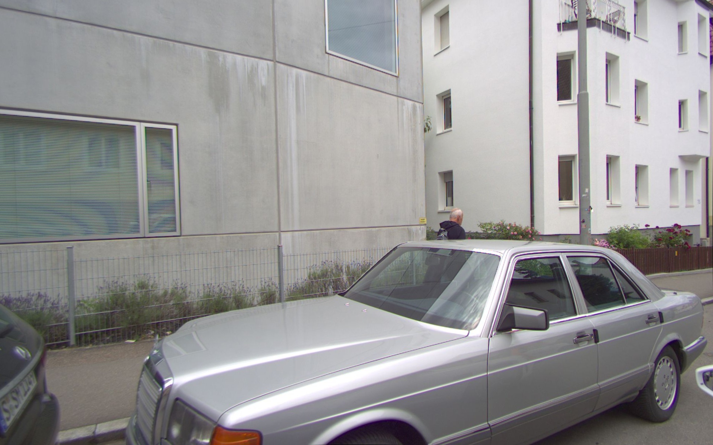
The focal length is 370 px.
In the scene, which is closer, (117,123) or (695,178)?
(117,123)

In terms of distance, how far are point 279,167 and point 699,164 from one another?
25.5 m

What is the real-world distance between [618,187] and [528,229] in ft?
13.8

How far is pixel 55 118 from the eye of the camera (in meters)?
4.99

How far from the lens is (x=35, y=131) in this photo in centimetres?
1460

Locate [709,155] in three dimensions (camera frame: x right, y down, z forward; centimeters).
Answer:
(1963, -378, 2052)

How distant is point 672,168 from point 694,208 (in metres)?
7.44

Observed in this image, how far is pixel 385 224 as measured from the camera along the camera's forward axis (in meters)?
8.33

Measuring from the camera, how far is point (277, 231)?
6.52 meters

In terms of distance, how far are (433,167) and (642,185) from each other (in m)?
8.44

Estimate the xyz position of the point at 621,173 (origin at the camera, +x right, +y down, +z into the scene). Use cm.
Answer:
(996, -188, 1387)

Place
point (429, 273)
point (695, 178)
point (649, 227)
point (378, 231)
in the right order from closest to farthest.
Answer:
point (429, 273)
point (378, 231)
point (649, 227)
point (695, 178)

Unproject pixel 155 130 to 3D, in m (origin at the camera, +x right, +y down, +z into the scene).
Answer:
(-3.11, -1.40, 5.59)

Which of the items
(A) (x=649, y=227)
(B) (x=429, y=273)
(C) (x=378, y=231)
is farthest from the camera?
(A) (x=649, y=227)

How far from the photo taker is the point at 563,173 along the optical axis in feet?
50.4

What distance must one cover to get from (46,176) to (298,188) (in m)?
14.0

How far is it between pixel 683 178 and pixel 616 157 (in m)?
8.30

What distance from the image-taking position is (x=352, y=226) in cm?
770

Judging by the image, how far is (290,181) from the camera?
668 cm

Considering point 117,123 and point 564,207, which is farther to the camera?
point 564,207

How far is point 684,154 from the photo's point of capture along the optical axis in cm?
1631

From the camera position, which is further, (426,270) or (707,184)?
(707,184)

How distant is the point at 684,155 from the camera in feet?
53.9
